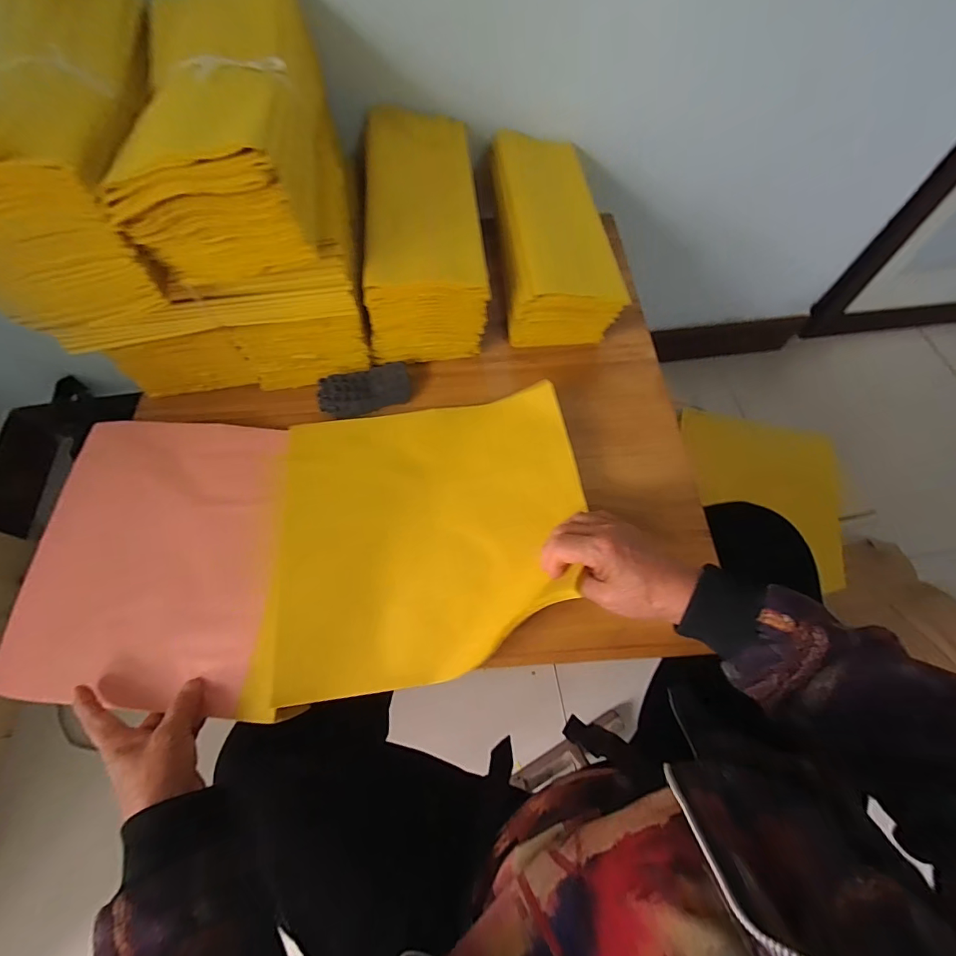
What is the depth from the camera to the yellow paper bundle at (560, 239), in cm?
60.0
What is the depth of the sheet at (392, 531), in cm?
43.9
